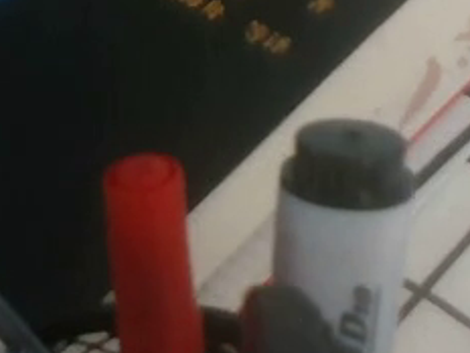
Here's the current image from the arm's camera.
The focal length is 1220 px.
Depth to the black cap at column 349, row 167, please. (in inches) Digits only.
5.5
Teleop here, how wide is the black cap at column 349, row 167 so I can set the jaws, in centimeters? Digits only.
1.3
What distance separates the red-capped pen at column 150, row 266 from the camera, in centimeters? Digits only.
13.7
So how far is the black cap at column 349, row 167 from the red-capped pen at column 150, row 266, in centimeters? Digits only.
2.5
